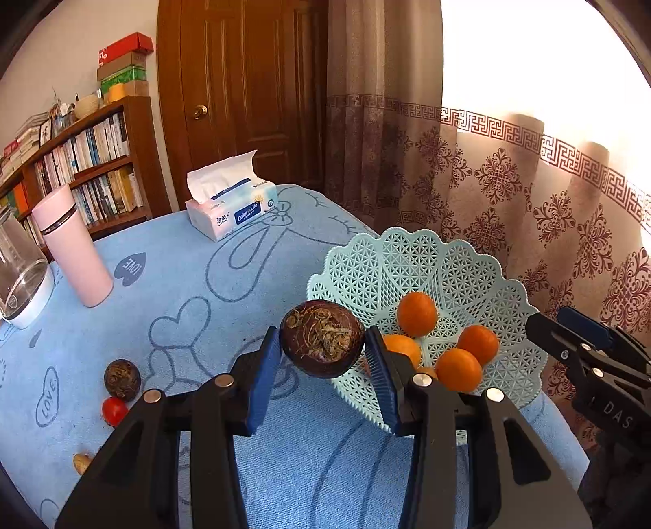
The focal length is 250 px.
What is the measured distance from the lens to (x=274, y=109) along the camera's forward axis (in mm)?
985

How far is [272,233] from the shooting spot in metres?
0.345

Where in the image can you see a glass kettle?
[20,280]

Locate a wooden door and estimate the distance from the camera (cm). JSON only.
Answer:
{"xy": [244, 81], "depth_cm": 86.1}

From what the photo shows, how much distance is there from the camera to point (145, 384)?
0.167 m

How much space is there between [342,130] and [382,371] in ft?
2.976

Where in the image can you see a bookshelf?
[90,162]

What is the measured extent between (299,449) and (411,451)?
81mm

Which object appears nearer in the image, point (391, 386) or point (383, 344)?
point (391, 386)

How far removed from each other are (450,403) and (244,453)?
15.1 cm

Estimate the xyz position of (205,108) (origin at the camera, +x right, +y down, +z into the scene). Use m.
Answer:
(-0.540, -0.735, 0.884)

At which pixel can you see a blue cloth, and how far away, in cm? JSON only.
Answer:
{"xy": [183, 285], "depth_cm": 26.3}

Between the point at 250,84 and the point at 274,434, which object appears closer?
the point at 274,434

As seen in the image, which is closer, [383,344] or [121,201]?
[383,344]

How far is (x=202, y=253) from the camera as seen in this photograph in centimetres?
31.0

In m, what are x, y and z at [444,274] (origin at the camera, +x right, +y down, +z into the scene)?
(0.133, 0.007, 0.250)

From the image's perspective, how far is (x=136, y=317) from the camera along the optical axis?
22.2cm

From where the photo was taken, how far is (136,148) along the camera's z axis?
2.387 feet

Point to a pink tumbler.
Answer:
(73,250)

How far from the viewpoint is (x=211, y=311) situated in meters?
0.238

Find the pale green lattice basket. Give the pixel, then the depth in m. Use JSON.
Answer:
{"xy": [407, 260], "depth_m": 0.260}

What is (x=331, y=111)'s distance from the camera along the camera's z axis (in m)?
0.845

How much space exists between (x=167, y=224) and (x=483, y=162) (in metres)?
0.672
